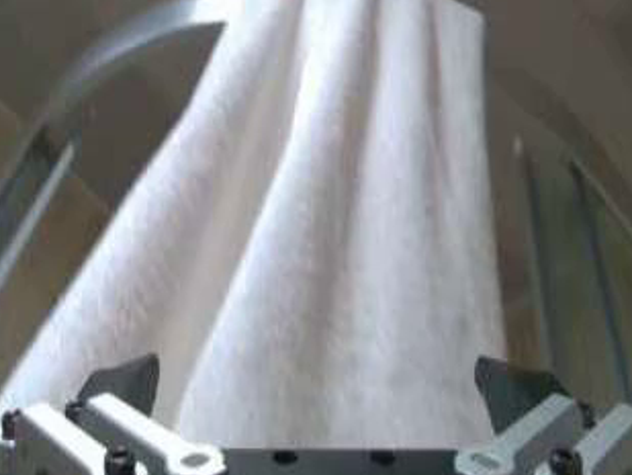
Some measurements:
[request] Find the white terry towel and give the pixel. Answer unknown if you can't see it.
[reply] (330,205)
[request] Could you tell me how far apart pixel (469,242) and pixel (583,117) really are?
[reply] Best guess: 0.780 meters.
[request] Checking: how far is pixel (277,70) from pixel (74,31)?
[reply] About 0.780 meters, straight-line.
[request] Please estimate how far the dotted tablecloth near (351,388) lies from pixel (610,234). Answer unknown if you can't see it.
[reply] unknown
